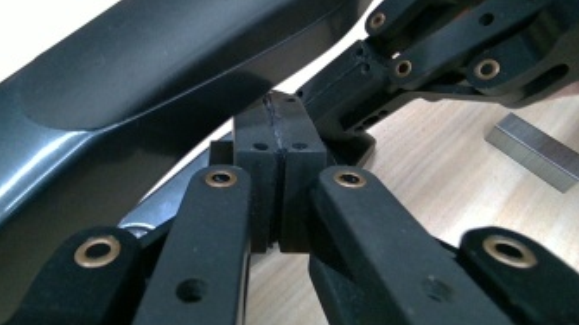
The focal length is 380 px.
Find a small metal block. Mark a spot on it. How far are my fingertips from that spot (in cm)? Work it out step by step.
Where the fingertips would meet: at (272, 144), depth ≈ 11.2 cm
Small metal block: at (540, 151), depth ≈ 14.6 cm
Ahead = object depth - fingertip depth = 14.6 - 11.2 = 3.4 cm
Right of the fingertips ≈ 10.9 cm
Down from the fingertips ≈ 0.5 cm
Straight-line distance = √(ahead² + right² + down²) = √(3.4² + 10.9² + 0.5²) = 11.4 cm
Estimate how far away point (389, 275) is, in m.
0.05
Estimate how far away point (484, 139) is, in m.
0.16
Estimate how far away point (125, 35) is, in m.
0.07
